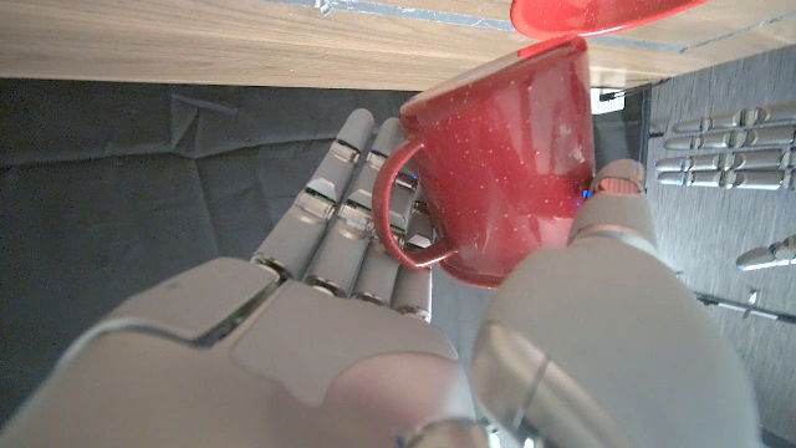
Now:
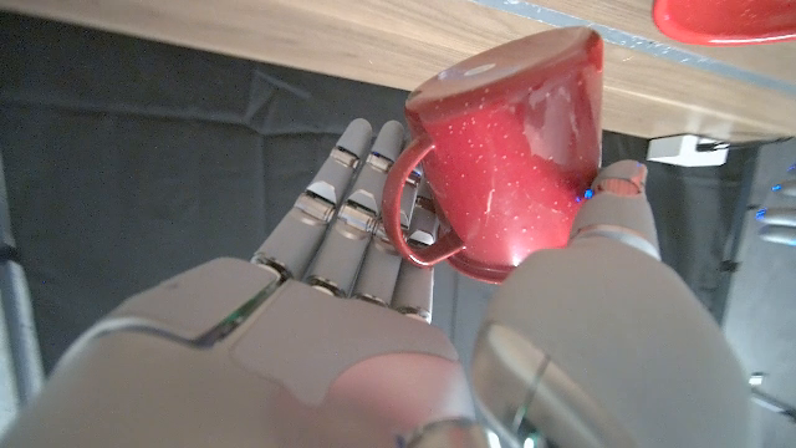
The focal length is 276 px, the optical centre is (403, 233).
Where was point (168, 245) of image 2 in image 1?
[117, 291]
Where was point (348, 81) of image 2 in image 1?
[274, 89]
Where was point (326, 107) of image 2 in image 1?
[257, 119]
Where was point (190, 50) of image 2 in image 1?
[92, 83]
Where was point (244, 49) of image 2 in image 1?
[154, 75]
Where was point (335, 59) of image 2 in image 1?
[255, 72]
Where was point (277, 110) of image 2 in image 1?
[206, 131]
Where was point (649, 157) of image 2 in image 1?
hidden
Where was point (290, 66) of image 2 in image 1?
[209, 84]
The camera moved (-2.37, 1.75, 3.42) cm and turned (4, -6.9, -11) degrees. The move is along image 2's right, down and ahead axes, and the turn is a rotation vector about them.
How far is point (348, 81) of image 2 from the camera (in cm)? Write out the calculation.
In image 1: (274, 89)
Lens distortion: small, but non-square pixels can throw off triangulation
Depth by eye ≈ 49.8 cm
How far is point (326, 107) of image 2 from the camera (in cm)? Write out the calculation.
In image 1: (257, 119)
Lens distortion: small, but non-square pixels can throw off triangulation
Depth by eye ≈ 49.8 cm
